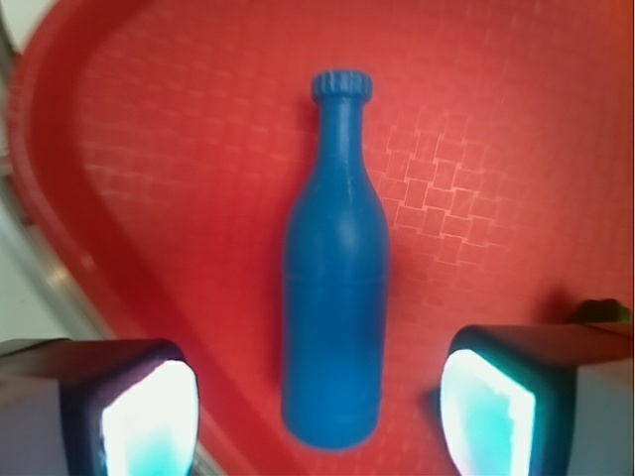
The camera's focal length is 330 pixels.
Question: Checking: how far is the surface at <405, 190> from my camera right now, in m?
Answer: Around 0.135 m.

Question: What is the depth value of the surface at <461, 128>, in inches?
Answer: Around 5.2 in.

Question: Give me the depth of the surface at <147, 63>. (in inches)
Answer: Around 5.1 in.

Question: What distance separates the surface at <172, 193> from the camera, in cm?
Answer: Around 13.6 cm.

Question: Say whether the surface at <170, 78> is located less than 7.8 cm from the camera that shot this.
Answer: Nope.

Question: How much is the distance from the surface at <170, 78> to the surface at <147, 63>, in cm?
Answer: Around 1.1 cm.

